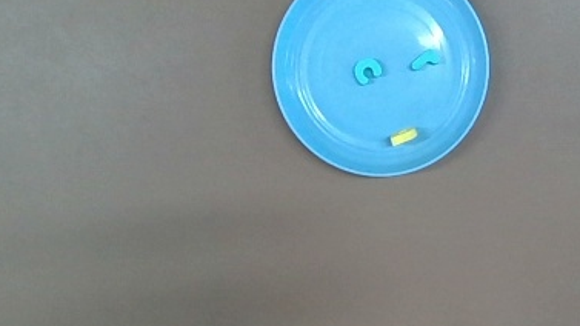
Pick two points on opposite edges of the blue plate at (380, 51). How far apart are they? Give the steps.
True size ≈ 19.7 cm
Edges: (273, 66), (488, 66)
Size in pixels = 488 - 273 = 215 px
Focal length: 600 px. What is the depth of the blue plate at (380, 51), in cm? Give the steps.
Depth = focal length × true size / size in pixels = 600 × 19.7 / 215 = 55.0 cm
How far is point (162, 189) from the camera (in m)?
0.585
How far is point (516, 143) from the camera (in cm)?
57.0
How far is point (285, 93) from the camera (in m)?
0.552
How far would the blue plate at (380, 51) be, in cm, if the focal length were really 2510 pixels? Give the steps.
Depth = focal length × true size / size in pixels = 2510 × 19.7 / 215 = 230.0 cm
